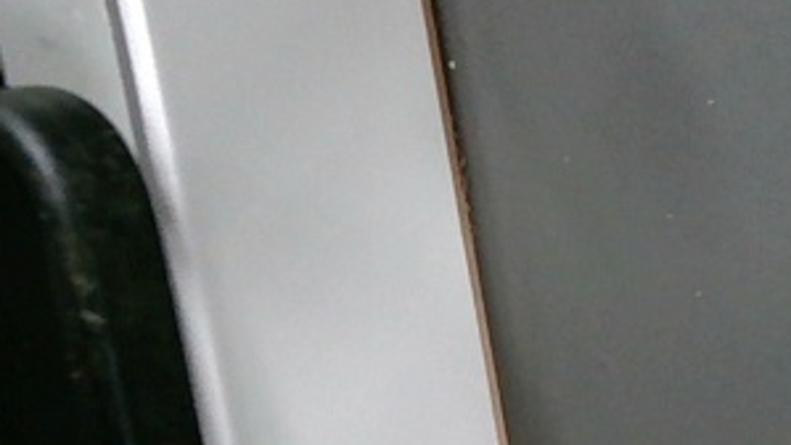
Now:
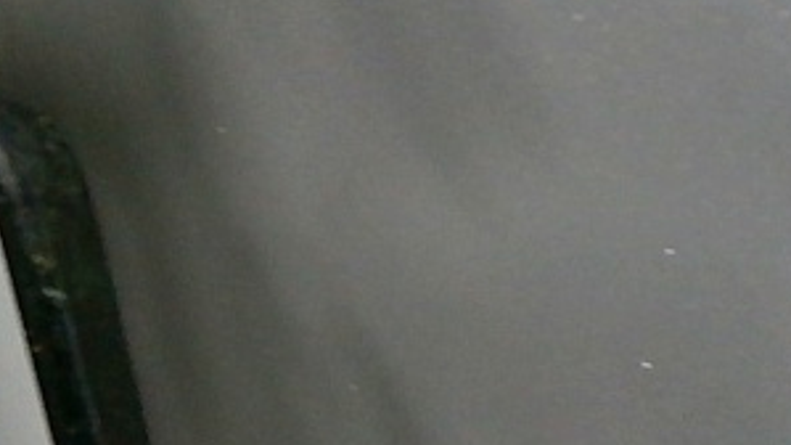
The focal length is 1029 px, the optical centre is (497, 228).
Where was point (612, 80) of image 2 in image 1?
out of view
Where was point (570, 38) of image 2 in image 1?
out of view
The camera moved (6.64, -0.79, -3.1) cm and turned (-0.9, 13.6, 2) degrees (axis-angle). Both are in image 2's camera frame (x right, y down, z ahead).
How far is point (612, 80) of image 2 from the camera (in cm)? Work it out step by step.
Same point in image 1: out of view, so can't triangulate
Depth by eye ≈ 26.5 cm
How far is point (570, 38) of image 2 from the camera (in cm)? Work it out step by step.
Same point in image 1: out of view, so can't triangulate
Depth by eye ≈ 26.5 cm
